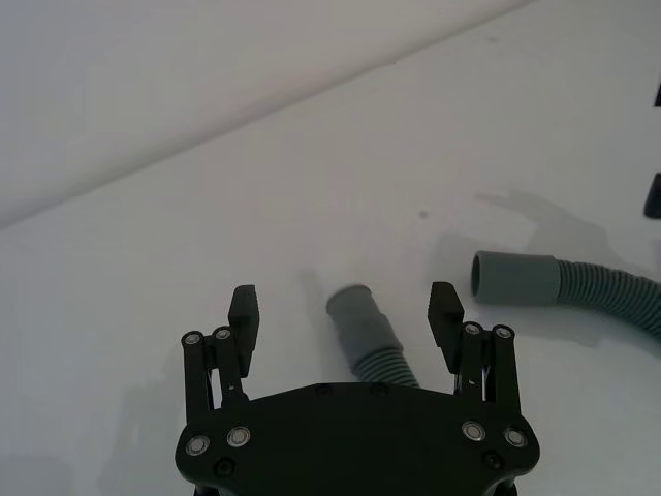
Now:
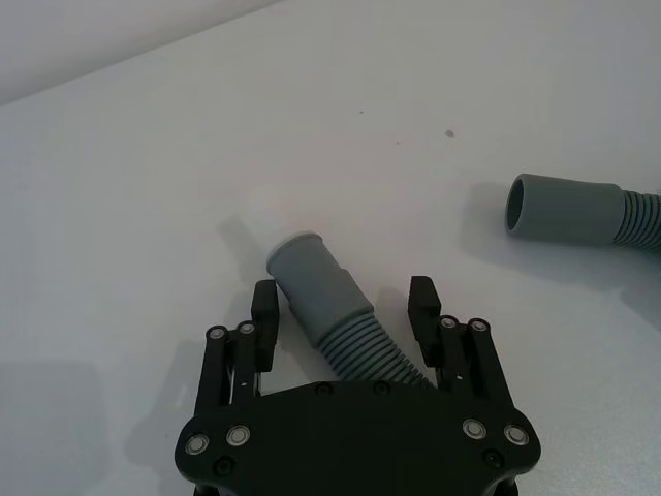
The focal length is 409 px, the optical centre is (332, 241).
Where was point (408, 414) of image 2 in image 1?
on the gripper
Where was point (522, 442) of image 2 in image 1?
on the gripper
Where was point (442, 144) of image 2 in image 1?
[418, 231]
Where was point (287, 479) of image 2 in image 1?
on the gripper
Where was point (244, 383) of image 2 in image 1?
on the gripper
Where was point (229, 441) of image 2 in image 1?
on the gripper
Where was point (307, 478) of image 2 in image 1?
on the gripper
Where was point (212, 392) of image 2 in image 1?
on the gripper
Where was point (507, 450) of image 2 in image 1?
on the gripper
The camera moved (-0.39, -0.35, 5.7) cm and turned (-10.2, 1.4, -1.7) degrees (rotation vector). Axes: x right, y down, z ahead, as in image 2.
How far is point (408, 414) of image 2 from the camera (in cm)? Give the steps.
Match in image 1: it moves with the camera, so can't triangulate
Depth: about 9.3 cm
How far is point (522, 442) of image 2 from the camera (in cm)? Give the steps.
Match in image 1: it moves with the camera, so can't triangulate
Depth: about 8.8 cm
